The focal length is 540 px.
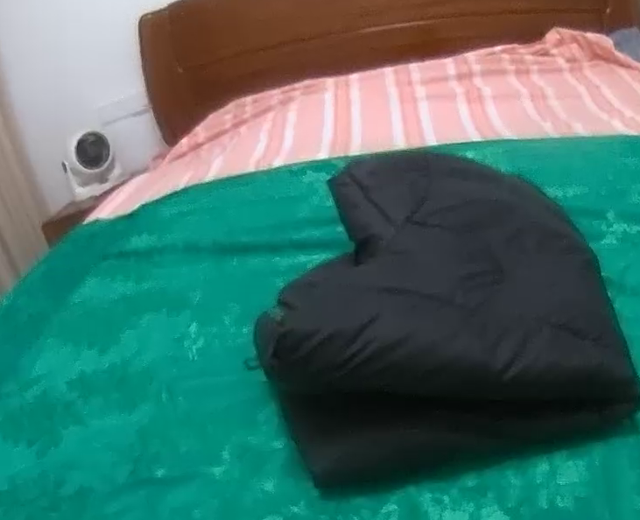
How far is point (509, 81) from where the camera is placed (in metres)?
1.588

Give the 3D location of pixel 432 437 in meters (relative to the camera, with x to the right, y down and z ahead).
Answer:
(0.085, 0.134, 0.390)

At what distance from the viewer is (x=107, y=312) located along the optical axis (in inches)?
31.52

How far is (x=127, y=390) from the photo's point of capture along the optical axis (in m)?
0.609

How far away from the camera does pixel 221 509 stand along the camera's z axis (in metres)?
0.413

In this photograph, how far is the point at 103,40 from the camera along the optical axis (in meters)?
2.042

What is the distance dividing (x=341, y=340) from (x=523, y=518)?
0.607ft

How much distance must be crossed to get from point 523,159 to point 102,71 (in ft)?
5.942

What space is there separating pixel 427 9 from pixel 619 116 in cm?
80.3

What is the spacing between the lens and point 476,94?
154.5cm

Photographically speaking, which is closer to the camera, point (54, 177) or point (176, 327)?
point (176, 327)

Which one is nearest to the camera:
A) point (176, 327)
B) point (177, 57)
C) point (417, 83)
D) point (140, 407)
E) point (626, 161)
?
point (140, 407)

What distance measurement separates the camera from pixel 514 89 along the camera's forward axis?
154.6cm

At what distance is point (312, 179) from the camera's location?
1.146 m

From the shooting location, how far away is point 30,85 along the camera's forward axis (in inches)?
84.95

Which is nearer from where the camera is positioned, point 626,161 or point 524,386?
point 524,386

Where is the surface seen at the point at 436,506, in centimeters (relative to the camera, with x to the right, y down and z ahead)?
(8.5, 18.1, 36.3)

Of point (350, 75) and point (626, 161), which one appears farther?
point (350, 75)

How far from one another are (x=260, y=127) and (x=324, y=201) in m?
0.766

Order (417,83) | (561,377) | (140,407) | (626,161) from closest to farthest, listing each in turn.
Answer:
(561,377) < (140,407) < (626,161) < (417,83)

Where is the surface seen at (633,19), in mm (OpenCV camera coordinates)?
(1095, -991, 1661)

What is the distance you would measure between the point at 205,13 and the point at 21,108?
1.013 meters

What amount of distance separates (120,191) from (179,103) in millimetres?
529
